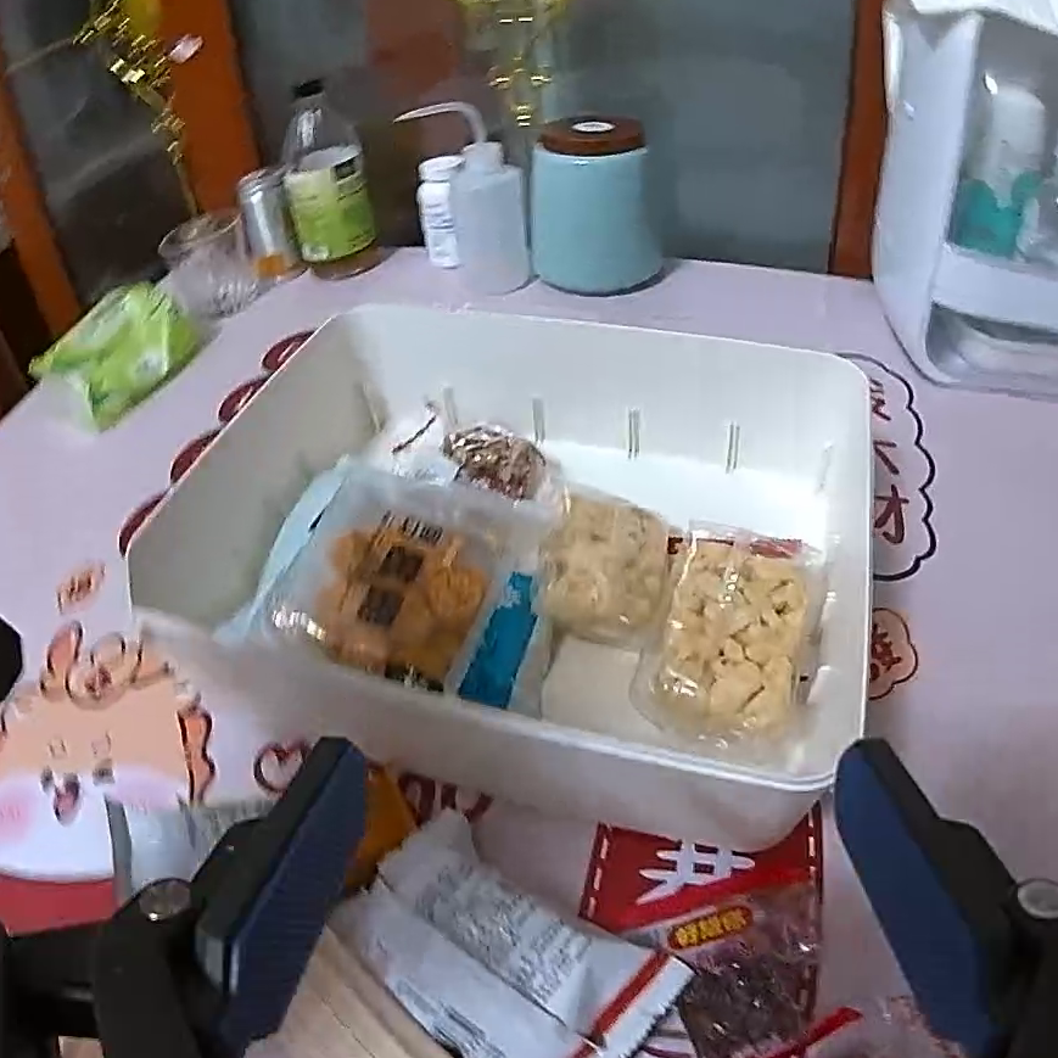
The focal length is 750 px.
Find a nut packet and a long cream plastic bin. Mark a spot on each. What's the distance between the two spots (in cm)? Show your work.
Nut packet: pixel (723, 667), depth ~ 29.0 cm
Long cream plastic bin: pixel (690, 426), depth ~ 41.1 cm
Difference across the image ~ 11.5 cm
Depth difference = 41.1 - 29.0 = 12.1 cm
Distance = sqrt(difference across the image**2 + depth difference**2) = sqrt(11.5**2 + 12.1**2) = 16.7 cm
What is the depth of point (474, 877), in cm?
24.2
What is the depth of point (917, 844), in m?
0.082
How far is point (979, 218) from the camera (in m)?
0.409
